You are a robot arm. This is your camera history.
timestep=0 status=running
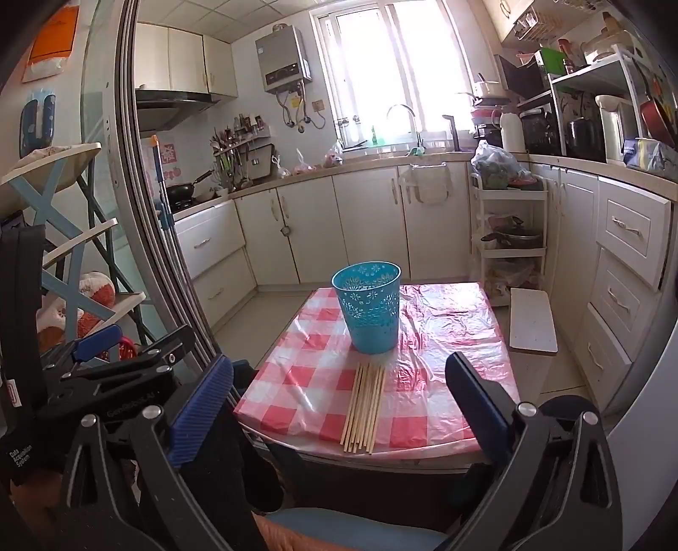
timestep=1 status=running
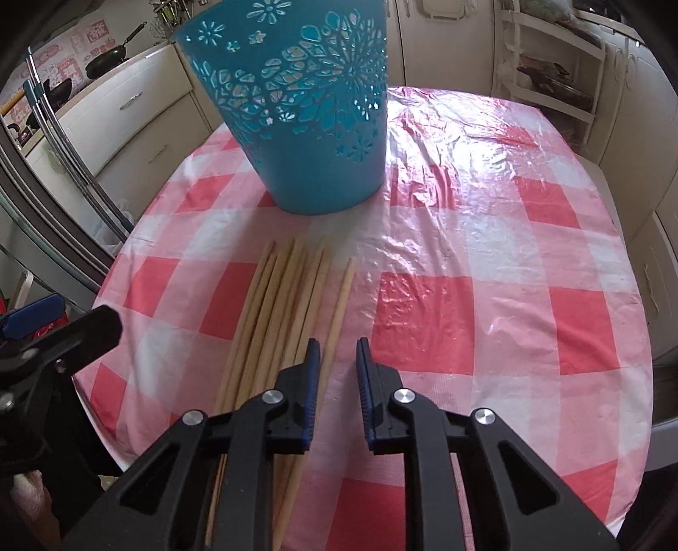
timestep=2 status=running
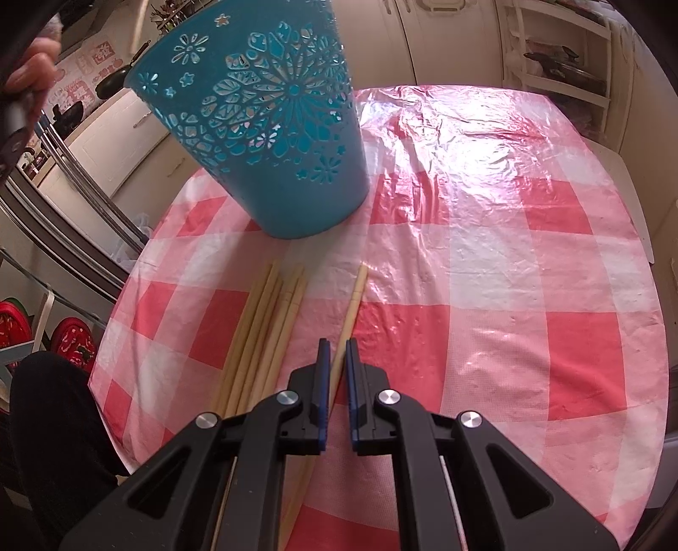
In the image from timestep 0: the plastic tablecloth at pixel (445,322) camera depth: 0.6 metres.
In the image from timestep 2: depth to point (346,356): 0.1 metres.
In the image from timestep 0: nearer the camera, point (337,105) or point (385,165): Point (385,165).
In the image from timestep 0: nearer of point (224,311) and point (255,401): Point (255,401).
